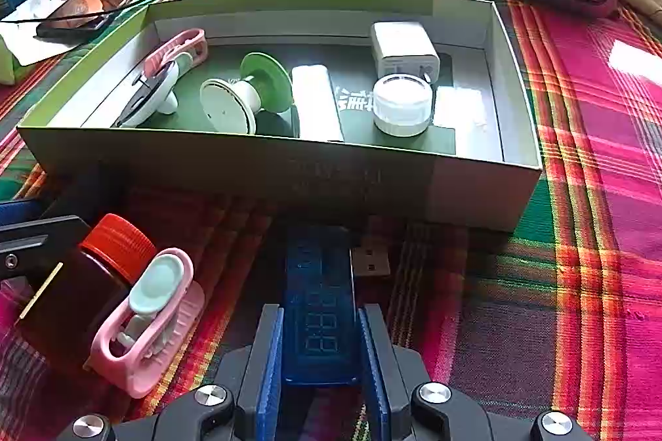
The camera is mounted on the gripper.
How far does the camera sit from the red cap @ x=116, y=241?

0.129 m

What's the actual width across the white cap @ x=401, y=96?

0.027 m

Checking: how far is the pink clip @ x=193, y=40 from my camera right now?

0.232 m

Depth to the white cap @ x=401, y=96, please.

0.174 m

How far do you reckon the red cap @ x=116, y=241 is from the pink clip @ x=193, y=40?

0.160 m

